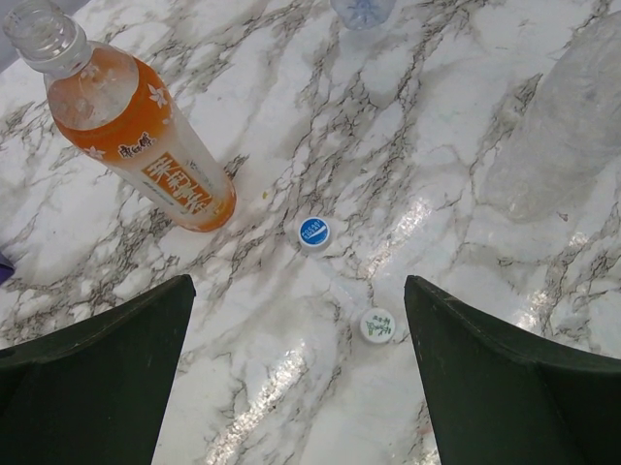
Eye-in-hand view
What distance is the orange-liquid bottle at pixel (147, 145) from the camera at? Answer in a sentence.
The depth is 8.8 inches.
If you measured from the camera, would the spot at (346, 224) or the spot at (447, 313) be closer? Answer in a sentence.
The spot at (447, 313) is nearer the lens.
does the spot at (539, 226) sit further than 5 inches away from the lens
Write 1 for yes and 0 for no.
1
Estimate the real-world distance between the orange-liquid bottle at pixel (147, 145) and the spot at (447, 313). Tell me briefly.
Best guess: 7.7 inches.
